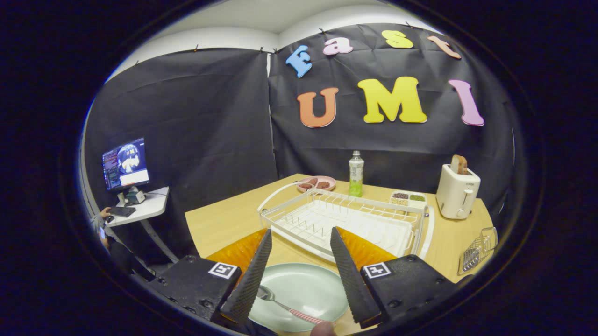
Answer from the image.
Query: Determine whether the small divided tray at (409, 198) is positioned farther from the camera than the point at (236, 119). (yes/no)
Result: No.
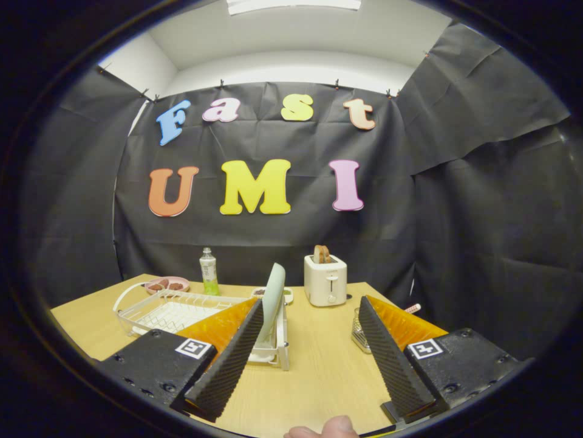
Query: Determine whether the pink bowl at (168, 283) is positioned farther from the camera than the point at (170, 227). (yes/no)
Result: No.
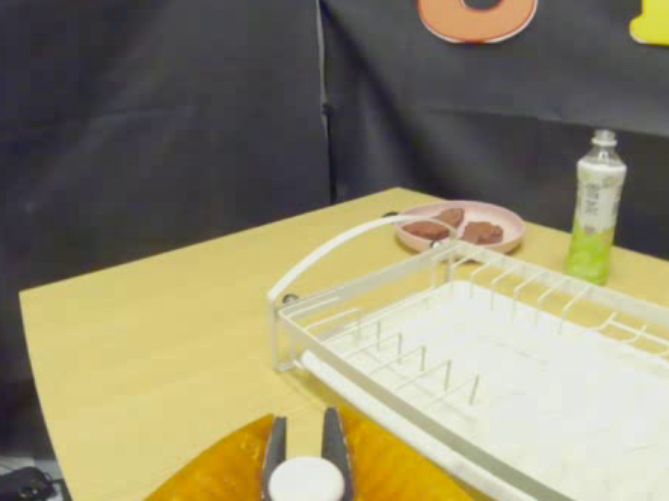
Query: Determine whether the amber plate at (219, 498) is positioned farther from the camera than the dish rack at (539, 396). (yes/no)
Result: No.
